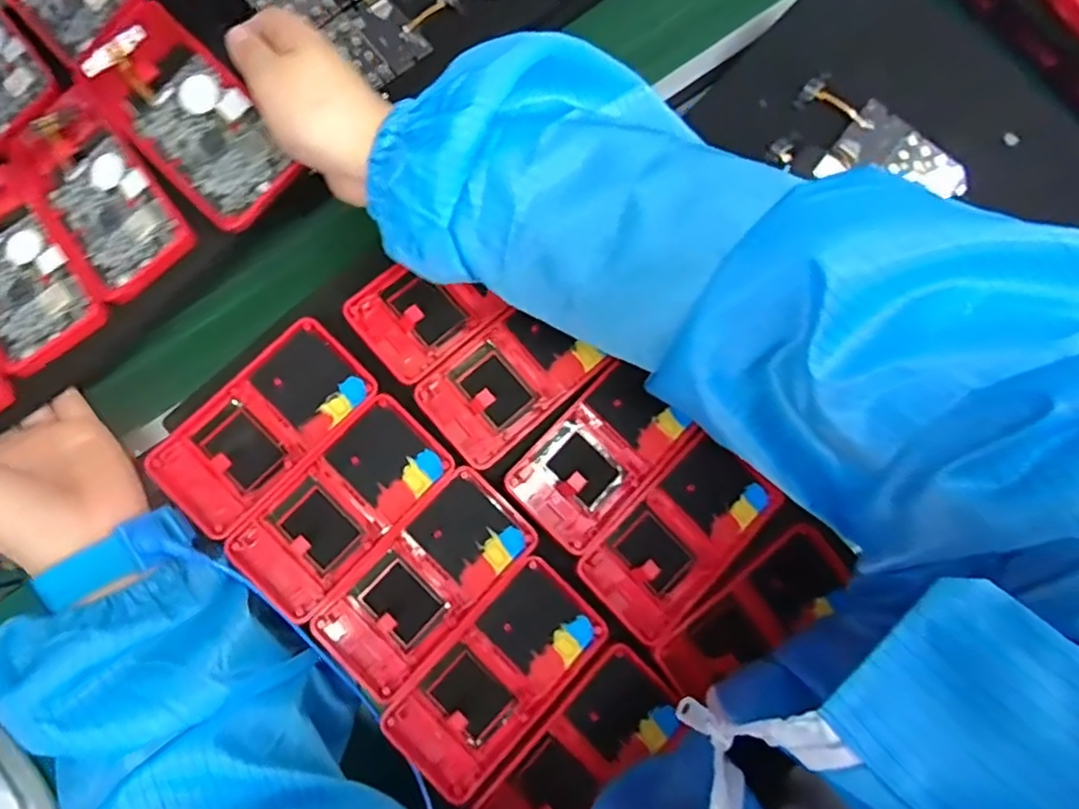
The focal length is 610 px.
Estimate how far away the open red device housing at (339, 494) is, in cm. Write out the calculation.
Opposite edges: (417, 422), (259, 585)
Actual size ≈ 12.6 cm
Size in pixels = √((417 − 259)² + (585 − 422)²) = 227 px
Depth = focal length × actual size / size in pixels = 610 × 12.6 / 227 = 33.9 cm
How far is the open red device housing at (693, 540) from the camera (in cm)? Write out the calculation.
Opposite edges: (743, 461), (612, 610)
Actual size ≈ 11.5 cm
Size in pixels = √((743 − 612)² + (610 − 461)²) = 198 px
Depth = focal length × actual size / size in pixels = 610 × 11.5 / 198 = 35.4 cm
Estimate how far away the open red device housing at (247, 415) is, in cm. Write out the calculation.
Opposite edges: (176, 505), (343, 347)
Actual size ≈ 12.9 cm
Size in pixels = √((343 − 176)² + (505 − 347)²) = 230 px
Depth = focal length × actual size / size in pixels = 610 × 12.9 / 230 = 34.2 cm
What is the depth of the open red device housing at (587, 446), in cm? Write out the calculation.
Opposite edges: (646, 375), (522, 507)
Actual size ≈ 10.4 cm
Size in pixels = √((646 − 522)² + (507 − 375)²) = 181 px
Depth = focal length × actual size / size in pixels = 610 × 10.4 / 181 = 35.0 cm
